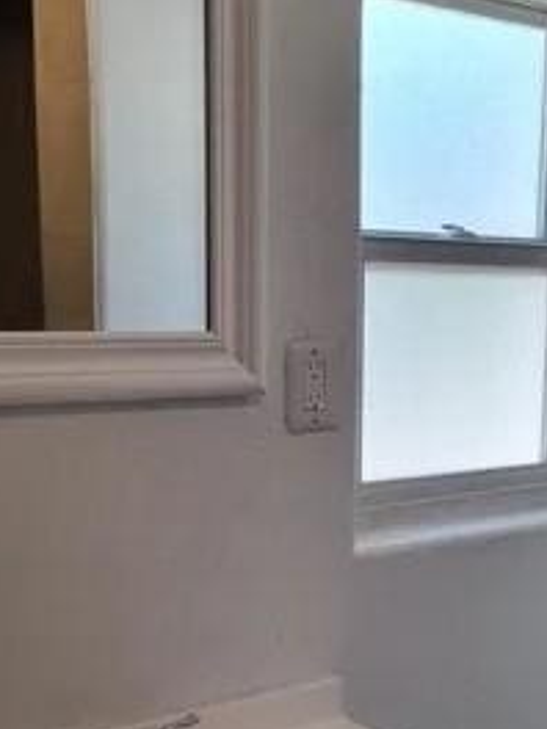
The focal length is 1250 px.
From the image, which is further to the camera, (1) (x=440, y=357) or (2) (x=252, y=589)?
(1) (x=440, y=357)

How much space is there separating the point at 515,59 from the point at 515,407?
60 cm

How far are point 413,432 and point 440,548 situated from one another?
0.69 feet

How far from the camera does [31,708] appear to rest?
1636mm

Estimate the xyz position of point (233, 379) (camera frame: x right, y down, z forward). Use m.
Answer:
(-0.05, 0.02, 1.76)

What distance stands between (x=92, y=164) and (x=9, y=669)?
0.65 m

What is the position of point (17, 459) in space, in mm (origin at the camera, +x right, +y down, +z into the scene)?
(-317, 123, 1607)

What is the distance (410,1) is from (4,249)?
0.84m

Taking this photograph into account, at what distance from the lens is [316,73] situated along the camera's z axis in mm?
1836

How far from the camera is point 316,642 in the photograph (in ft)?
6.21

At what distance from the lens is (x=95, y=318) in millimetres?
1648

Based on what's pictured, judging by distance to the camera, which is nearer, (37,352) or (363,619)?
(37,352)

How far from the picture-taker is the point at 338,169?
1873 mm

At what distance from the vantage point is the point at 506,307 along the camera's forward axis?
87.9 inches

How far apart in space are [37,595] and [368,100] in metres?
0.92

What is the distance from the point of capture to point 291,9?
1.81 meters

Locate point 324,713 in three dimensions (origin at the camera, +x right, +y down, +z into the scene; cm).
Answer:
(8, 54, 189)

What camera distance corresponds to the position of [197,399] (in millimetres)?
1743

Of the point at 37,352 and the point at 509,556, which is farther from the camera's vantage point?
the point at 509,556

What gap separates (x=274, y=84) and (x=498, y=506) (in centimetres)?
85

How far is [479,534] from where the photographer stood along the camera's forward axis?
2.08m
